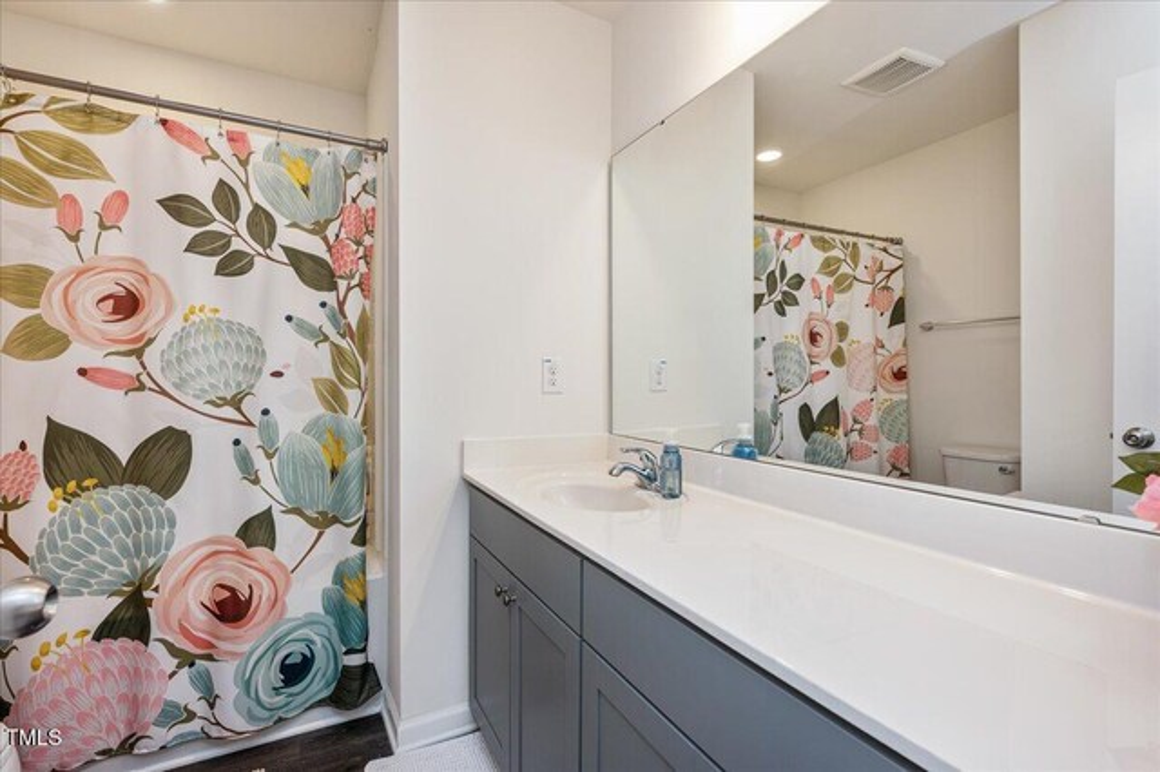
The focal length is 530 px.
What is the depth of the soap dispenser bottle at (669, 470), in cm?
147.0
